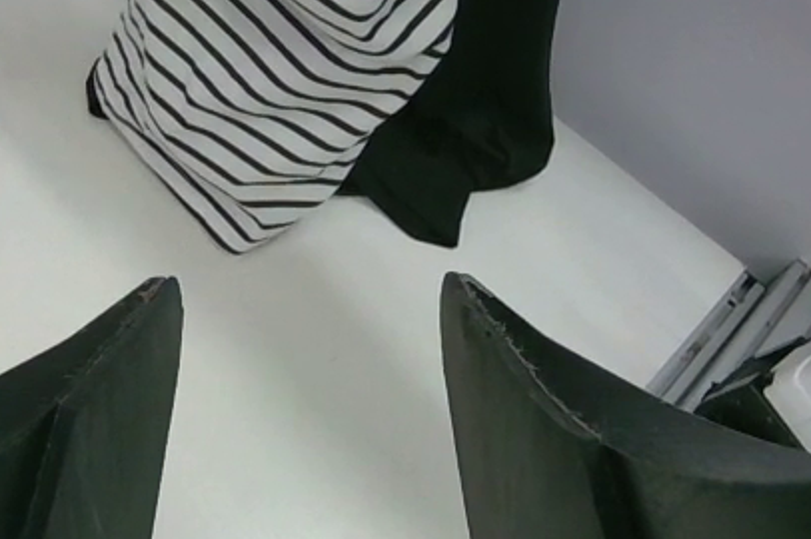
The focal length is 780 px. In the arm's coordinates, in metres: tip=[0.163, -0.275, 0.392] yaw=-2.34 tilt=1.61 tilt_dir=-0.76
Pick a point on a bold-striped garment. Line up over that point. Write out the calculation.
Bold-striped garment: at (286, 18)
Going straight down, the gripper lands: below the image
Gap right in the image ≈ 0.019 m
Gap up in the image ≈ 0.337 m
Image right, in the arm's axes = (cos(yaw), sin(yaw)) = (cos(-2.34), sin(-2.34)) = (-0.696, -0.718)
Image up, in the arm's axes = (-sin(yaw), cos(yaw)) = (0.718, -0.696)
Move = gap right * image right + gap up * image up = 0.019 * (-0.696, -0.718) + 0.337 * (0.718, -0.696) = (0.229, -0.248) m
Target = tip + move = (0.163, -0.275) + (0.229, -0.248) = (0.392, -0.523) m
Length of the move = sqrt(0.229^2 + (-0.248)^2) = 0.338 m
Lined up before moving (within 0.02 m)? 0.338 >= 0.02, so no
